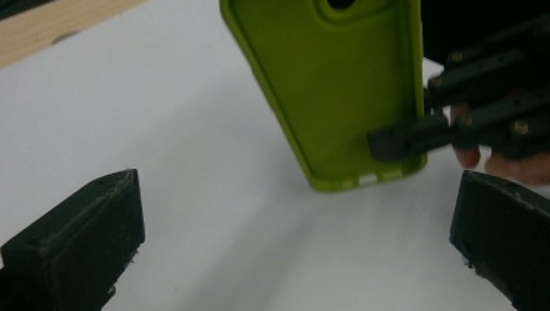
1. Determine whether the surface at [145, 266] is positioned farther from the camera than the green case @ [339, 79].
yes
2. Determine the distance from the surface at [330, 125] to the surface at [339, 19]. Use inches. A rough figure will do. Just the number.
2
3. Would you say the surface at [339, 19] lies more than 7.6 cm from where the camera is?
yes
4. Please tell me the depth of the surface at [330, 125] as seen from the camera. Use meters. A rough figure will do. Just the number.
0.18
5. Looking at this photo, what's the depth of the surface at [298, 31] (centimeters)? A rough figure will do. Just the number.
14
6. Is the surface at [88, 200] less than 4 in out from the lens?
yes
